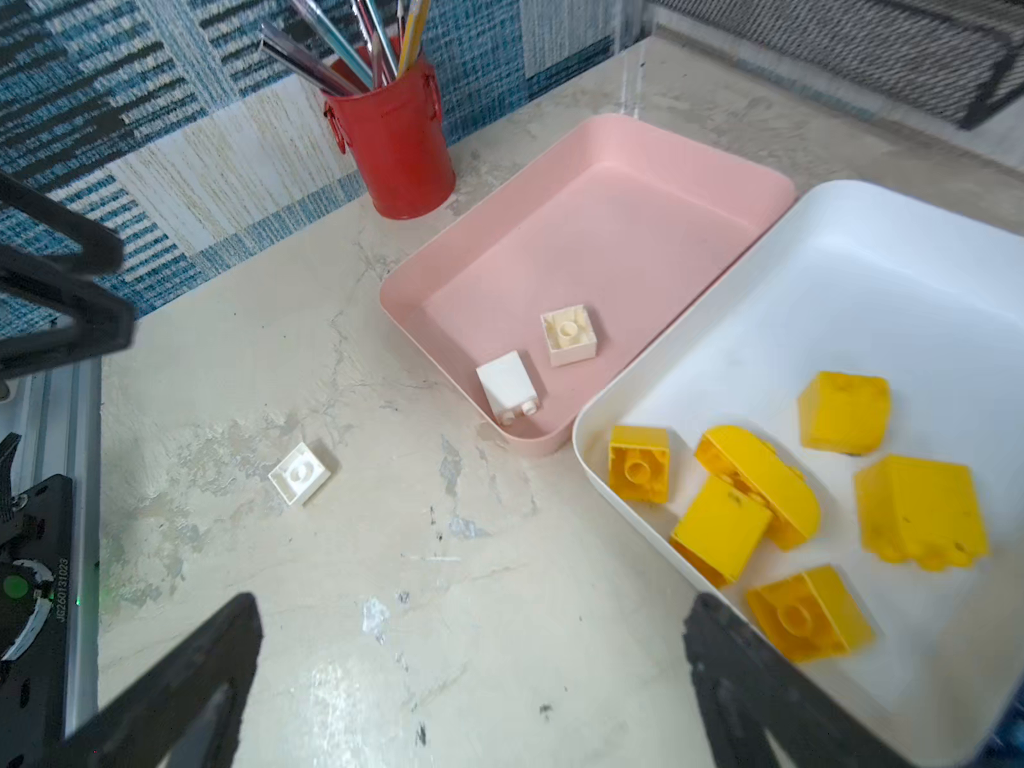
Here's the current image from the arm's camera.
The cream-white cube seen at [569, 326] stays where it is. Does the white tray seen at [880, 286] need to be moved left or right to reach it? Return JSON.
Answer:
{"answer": "left"}
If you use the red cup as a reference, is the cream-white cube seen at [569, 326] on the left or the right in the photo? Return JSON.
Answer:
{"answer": "right"}
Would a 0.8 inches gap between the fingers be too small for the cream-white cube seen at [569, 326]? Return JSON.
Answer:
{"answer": true}
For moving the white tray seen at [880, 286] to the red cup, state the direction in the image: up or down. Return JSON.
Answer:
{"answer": "up"}
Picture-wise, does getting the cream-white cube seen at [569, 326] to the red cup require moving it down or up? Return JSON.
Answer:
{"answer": "up"}
